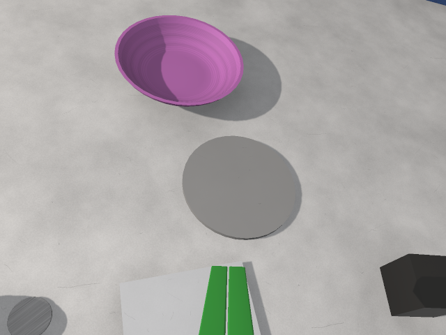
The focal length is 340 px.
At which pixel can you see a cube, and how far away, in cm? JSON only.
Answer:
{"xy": [416, 285], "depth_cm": 23.6}

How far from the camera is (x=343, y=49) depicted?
1.385 ft

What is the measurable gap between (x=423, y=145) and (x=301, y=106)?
0.136 m

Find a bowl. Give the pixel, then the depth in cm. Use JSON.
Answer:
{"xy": [178, 60], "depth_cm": 35.0}

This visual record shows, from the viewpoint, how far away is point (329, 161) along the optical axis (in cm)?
32.4

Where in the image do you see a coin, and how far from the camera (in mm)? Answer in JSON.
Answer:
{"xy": [30, 317], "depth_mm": 210}

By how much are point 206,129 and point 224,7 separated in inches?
7.61

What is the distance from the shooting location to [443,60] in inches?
17.81

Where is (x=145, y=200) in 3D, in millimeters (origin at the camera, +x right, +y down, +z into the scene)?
(-61, 25, 268)

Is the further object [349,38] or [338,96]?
[349,38]

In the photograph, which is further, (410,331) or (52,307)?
(410,331)

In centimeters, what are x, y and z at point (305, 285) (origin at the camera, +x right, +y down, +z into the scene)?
(6.2, 8.9, 25.7)

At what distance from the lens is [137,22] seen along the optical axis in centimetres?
33.6

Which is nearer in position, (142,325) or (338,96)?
(142,325)

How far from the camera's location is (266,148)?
313 mm

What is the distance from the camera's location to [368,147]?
34.4 cm

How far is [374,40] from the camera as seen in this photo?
0.446 m

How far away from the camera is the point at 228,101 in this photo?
34.0cm

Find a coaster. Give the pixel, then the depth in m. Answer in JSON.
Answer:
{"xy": [238, 188], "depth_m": 0.285}

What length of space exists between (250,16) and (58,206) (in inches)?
12.39

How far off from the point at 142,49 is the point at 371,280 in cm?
29.5
